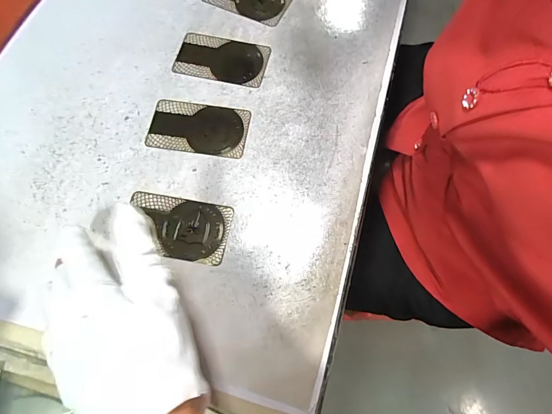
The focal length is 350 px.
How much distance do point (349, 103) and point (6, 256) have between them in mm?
310

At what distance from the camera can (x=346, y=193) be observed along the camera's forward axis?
281 mm

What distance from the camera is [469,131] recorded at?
19.6 centimetres

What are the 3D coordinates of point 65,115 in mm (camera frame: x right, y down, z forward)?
(-190, -83, 324)

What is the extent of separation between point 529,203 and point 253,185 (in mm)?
193

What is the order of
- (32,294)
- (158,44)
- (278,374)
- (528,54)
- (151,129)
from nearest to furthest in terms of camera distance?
(528,54) < (278,374) < (32,294) < (151,129) < (158,44)

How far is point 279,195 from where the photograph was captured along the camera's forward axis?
286mm

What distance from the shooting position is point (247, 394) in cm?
23.9

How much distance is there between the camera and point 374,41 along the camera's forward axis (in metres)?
0.33

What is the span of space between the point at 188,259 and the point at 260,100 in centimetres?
15.5

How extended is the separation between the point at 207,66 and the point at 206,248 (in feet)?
0.57

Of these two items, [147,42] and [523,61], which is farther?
[147,42]

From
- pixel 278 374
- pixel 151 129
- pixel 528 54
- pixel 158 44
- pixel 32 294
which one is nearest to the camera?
pixel 528 54

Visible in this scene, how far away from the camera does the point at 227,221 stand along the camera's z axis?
28.1 centimetres

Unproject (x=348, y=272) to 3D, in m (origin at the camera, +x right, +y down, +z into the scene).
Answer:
(0.056, 0.050, 0.264)

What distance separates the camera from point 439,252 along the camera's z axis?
35.6 cm

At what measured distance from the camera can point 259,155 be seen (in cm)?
29.8

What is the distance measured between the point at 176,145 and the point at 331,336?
0.666 ft

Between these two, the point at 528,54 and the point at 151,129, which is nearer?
the point at 528,54

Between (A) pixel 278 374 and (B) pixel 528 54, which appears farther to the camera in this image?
(A) pixel 278 374

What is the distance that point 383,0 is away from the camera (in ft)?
1.13

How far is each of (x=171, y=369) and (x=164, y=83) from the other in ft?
0.84

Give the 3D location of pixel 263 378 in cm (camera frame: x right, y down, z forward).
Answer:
(-0.8, 11.9, 24.1)
